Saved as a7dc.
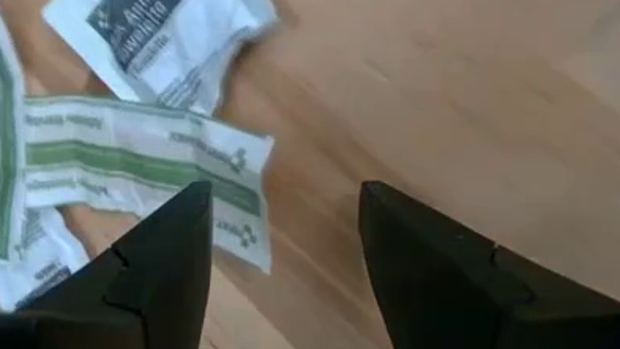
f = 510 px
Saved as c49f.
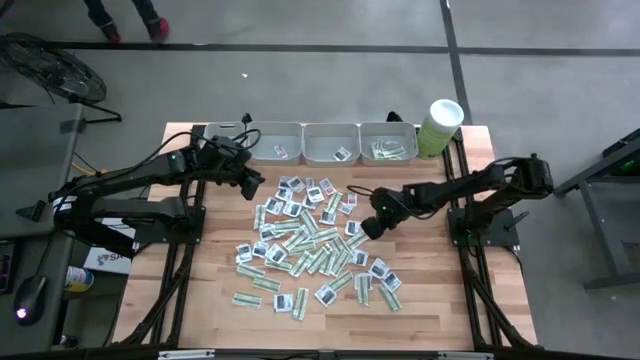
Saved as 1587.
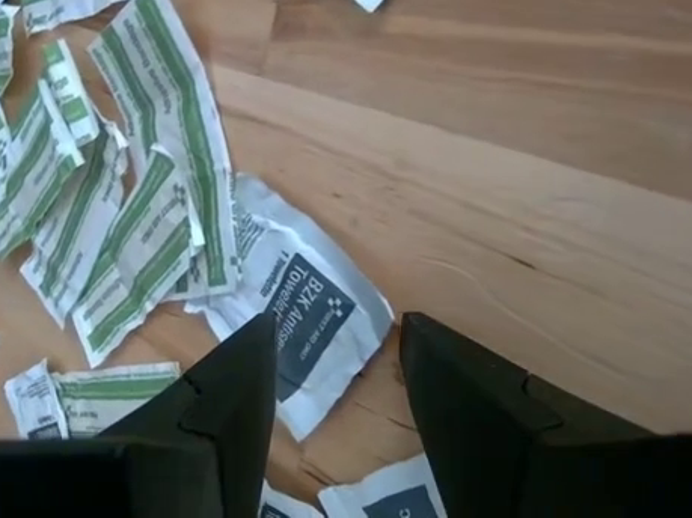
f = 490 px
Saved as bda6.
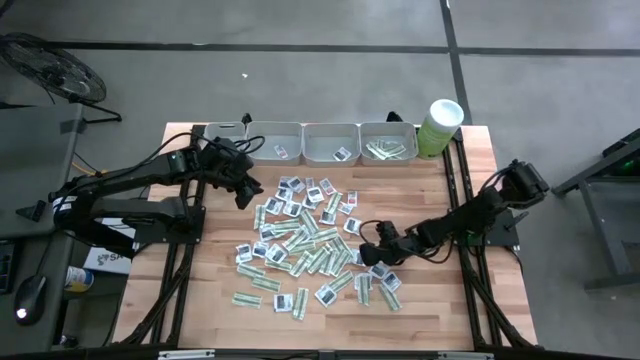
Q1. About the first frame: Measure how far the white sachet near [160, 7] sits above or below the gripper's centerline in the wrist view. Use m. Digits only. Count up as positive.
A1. +0.036

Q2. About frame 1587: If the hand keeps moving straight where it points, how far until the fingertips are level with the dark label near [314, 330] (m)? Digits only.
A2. 0.011

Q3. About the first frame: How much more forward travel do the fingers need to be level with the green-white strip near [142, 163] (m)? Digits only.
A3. 0.027

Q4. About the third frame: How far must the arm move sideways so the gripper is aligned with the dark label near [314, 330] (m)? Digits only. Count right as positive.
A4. -0.007

